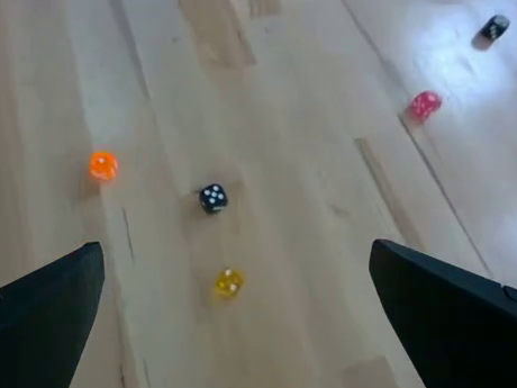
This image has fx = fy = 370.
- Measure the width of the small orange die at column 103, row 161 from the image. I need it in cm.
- About 1.7 cm.
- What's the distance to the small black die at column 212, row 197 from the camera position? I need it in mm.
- 222 mm from the camera.
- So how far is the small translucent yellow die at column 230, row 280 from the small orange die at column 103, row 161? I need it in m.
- Roughly 0.105 m.
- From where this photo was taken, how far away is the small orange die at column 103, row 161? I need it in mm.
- The depth is 225 mm.
